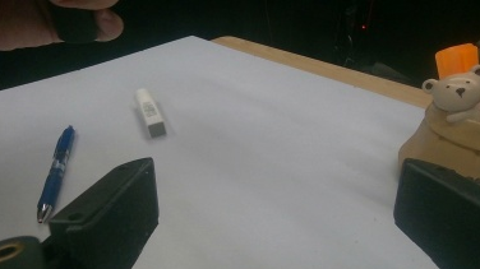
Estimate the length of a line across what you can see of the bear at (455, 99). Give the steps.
Physical size ≈ 3.1 cm
Edge pixels: (454, 74), (456, 121)
Apparent size = √((456 - 454)² + (121 - 74)²) = 47 px
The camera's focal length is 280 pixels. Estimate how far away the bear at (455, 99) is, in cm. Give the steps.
Depth = focal length × physical size / apparent size = 280 × 3.1 / 47 = 18.5 cm
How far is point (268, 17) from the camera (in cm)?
140.3
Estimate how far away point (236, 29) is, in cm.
136.1
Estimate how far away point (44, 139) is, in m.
0.324
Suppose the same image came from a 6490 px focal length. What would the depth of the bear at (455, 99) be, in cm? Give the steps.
Depth = focal length × physical size / apparent size = 6490 × 3.1 / 47 = 428.1 cm
